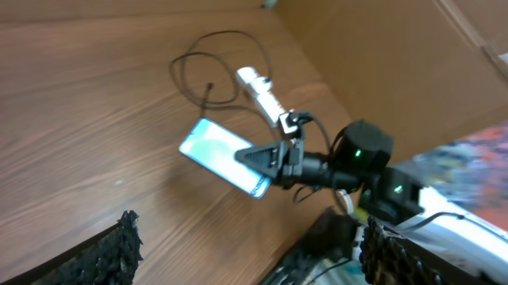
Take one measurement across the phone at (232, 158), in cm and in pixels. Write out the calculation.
Real size: about 16.1 cm
Opposite edges: (190, 132), (270, 181)
Size in pixels = sqrt((270 - 190)^2 + (181 - 132)^2) = 94 px
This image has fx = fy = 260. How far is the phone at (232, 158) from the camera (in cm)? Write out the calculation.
Depth = focal length * real size / size in pixels = 260 * 16.1 / 94 = 44.5 cm
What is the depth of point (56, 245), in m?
0.42
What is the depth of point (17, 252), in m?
0.39
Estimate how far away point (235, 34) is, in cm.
89.3
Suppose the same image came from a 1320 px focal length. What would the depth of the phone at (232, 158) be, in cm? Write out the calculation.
Depth = focal length * real size / size in pixels = 1320 * 16.1 / 94 = 226.1 cm
